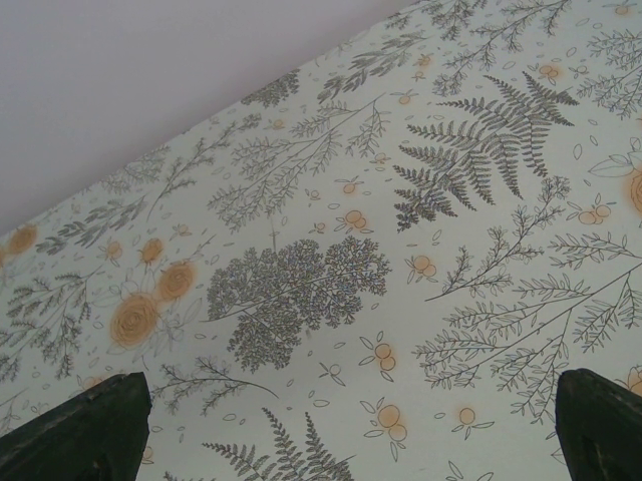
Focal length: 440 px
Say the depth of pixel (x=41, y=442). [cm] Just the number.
7
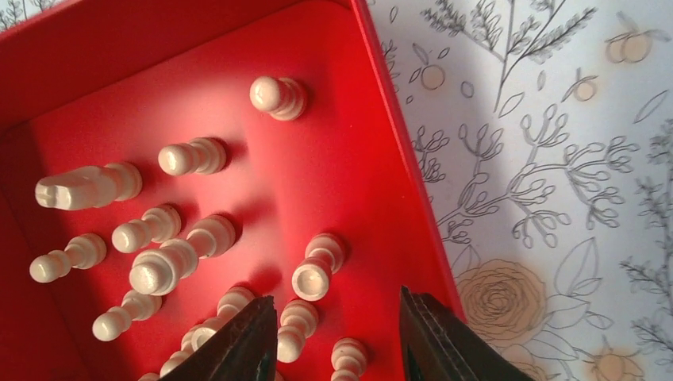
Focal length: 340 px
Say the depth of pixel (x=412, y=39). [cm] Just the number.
13
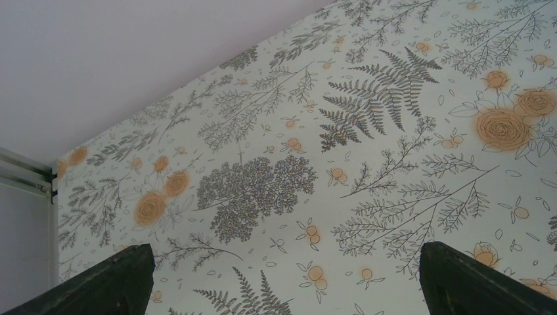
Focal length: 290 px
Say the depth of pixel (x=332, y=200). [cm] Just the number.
27
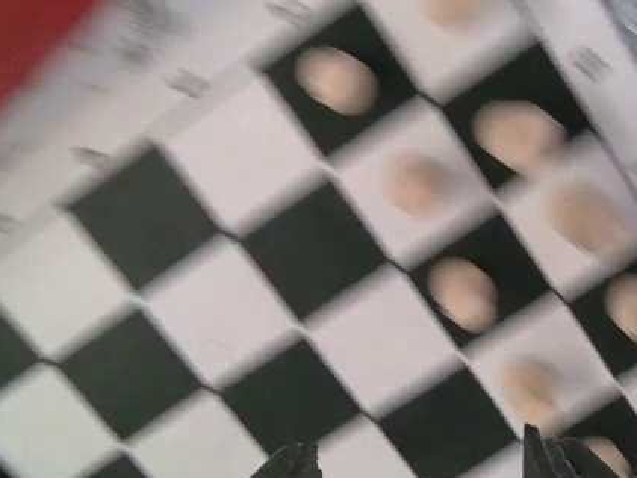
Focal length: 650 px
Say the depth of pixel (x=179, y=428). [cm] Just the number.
22
